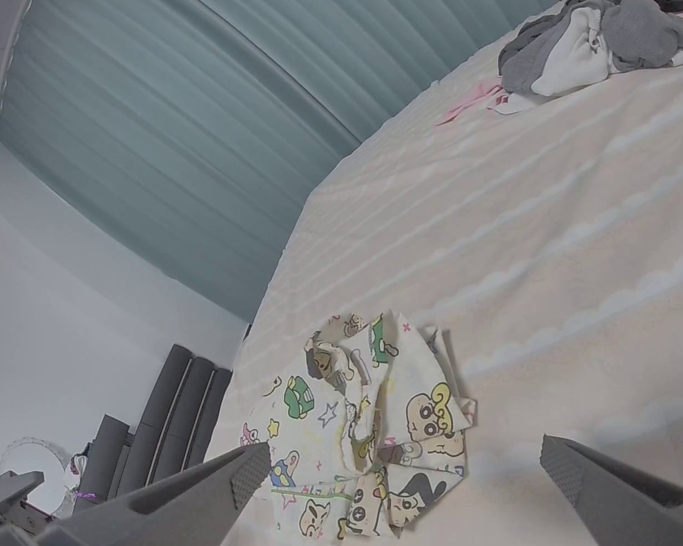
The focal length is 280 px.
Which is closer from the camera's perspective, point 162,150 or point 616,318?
point 616,318

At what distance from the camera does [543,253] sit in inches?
8.05

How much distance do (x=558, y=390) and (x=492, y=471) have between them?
0.067 m

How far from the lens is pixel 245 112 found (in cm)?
142.8

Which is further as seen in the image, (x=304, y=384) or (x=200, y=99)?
(x=200, y=99)

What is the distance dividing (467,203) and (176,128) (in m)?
1.762

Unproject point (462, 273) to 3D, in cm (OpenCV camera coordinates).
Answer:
(12.3, -0.1, 27.4)

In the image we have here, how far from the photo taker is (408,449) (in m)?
0.181

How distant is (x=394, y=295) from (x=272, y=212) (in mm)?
1587

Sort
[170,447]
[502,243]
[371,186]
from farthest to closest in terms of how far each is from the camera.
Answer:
[170,447], [371,186], [502,243]

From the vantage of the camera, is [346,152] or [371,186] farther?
[346,152]

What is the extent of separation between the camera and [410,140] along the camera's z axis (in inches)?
28.06

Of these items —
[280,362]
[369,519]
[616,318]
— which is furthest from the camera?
[280,362]

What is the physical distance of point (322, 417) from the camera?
244 mm

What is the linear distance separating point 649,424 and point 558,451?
3.77 inches

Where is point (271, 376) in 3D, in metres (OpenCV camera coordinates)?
(-0.133, 0.184, 0.502)

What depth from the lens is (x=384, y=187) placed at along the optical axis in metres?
0.613

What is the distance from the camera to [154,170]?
5.367 feet

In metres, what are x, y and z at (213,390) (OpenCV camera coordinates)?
(-0.920, 0.792, 1.857)

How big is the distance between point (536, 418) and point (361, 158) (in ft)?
3.482

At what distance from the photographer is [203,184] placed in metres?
1.704

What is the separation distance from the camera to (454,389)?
0.195 meters

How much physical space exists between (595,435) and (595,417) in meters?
0.011
